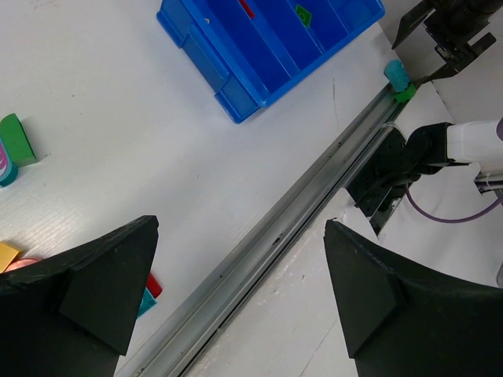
To get the green brick at (12, 133) centred in the shot as soon as possible, should the camera turn left or right? Answer: left
Sorting detections by x ascending, would the green brick at (12, 133) come after or before an object sitting exactly at the image centre? Answer: before
